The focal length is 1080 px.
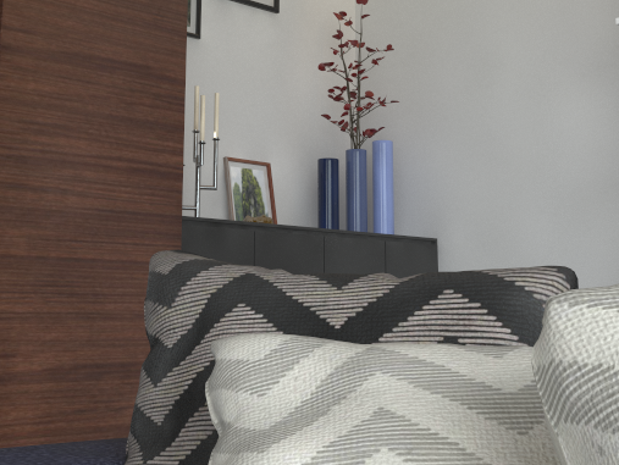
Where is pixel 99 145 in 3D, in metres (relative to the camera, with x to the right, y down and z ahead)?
(-0.52, -0.22, 2.71)

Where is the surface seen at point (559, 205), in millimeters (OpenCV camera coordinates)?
(792, -84, 3408)

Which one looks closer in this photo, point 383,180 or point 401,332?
point 401,332

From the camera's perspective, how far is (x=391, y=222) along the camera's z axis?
3770mm

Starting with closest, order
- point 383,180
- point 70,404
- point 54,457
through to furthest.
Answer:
point 54,457, point 70,404, point 383,180

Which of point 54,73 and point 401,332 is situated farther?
point 54,73

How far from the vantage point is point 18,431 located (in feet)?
8.29

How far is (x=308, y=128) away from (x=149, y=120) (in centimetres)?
113

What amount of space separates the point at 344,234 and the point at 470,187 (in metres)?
0.53

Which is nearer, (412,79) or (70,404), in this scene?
(70,404)

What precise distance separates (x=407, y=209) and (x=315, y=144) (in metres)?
0.40

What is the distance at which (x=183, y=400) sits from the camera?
0.95 metres

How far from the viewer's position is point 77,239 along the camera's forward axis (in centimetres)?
265

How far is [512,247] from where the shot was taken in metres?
3.53

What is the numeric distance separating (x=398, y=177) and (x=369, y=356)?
10.2ft

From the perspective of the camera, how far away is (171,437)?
937mm

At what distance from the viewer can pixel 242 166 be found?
3623 mm

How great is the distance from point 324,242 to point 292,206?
50cm

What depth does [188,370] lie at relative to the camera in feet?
3.16

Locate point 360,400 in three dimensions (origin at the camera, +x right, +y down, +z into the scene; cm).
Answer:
(4, 11, 75)

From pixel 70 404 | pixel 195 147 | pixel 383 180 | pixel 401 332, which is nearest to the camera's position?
pixel 401 332

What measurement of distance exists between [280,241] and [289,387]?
2391 millimetres

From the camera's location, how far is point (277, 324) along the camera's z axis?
96 cm
